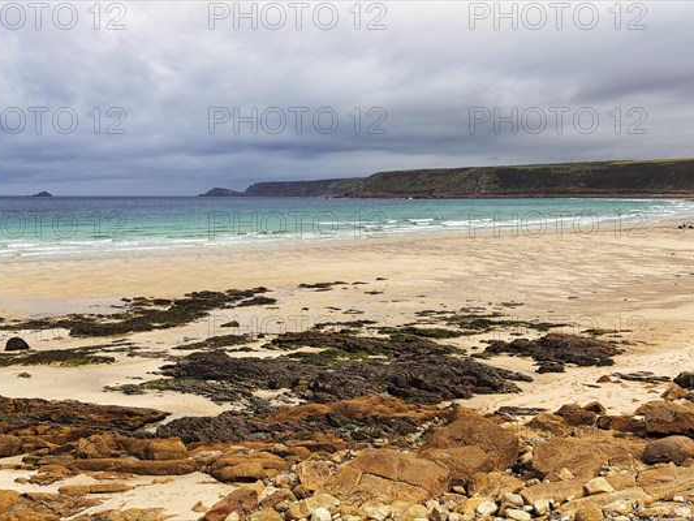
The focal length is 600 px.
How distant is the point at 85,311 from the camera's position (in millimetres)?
19653

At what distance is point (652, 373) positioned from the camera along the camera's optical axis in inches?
466

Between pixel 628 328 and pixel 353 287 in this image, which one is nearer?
pixel 628 328

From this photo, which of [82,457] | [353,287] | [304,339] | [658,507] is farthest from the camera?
[353,287]

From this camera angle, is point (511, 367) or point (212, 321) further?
point (212, 321)

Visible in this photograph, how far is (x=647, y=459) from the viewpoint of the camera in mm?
6759

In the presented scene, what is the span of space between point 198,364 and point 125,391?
60.7 inches

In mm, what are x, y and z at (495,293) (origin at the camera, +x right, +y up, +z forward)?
(5594, -1256, 22609)

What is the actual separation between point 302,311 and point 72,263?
743 inches

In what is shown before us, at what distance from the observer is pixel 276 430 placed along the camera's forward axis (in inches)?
347

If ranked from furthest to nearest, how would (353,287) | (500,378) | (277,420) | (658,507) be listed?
(353,287)
(500,378)
(277,420)
(658,507)

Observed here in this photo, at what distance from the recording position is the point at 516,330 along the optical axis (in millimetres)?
16449

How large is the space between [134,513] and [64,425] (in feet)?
11.8

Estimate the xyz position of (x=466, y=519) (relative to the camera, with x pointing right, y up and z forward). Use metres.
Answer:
(1.08, -2.33, 5.39)

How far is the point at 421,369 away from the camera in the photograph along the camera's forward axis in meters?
11.8

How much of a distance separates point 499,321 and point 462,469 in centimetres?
1152

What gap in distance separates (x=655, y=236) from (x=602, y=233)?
487cm

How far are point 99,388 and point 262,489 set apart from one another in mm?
6095

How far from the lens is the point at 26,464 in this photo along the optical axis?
7.64 m

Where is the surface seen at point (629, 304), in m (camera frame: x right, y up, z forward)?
(9.39, -1.45, 20.02)

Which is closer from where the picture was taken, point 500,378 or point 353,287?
point 500,378

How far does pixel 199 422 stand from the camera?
8.80 metres

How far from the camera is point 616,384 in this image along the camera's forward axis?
1110 cm
